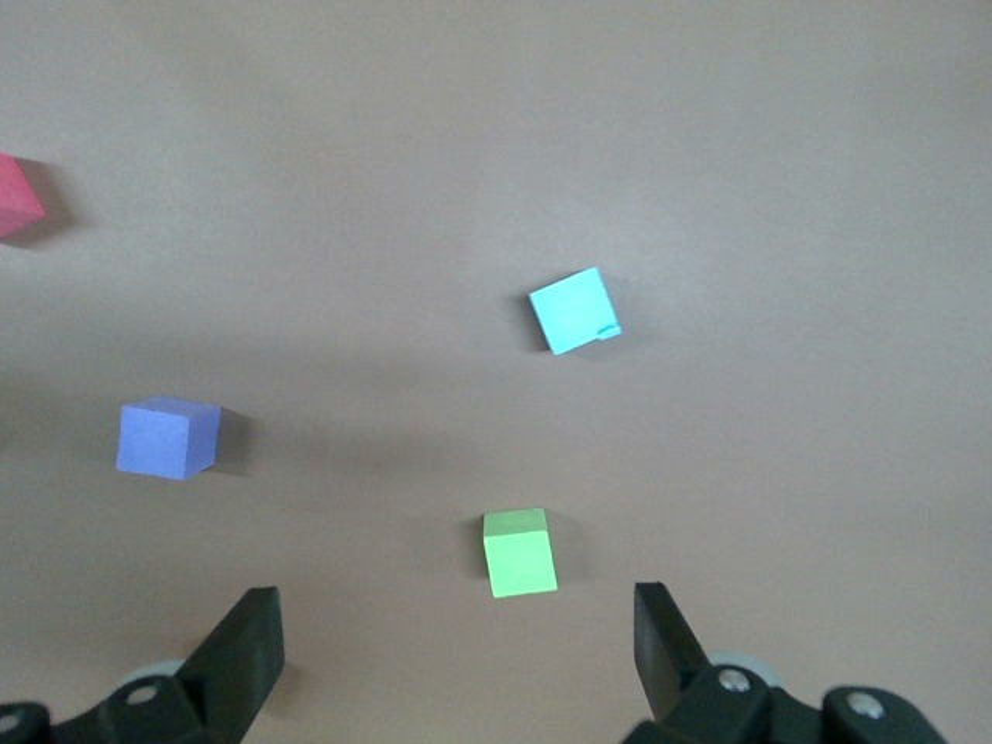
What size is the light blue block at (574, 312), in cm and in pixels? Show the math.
Actual size ≈ 6.4 cm
Edges: (540, 326), (608, 299)
Size in the image = sqrt((608 - 540)^2 + (326 - 299)^2) = 73 px
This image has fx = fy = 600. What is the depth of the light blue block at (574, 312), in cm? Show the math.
Depth = focal length * actual size / size in the image = 600 * 6.4 / 73 = 52.6 cm
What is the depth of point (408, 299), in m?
0.580
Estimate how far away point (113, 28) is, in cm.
54.9
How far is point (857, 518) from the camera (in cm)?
60.4
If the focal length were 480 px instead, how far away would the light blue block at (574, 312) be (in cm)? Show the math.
Depth = focal length * actual size / size in the image = 480 * 6.4 / 73 = 42.1 cm
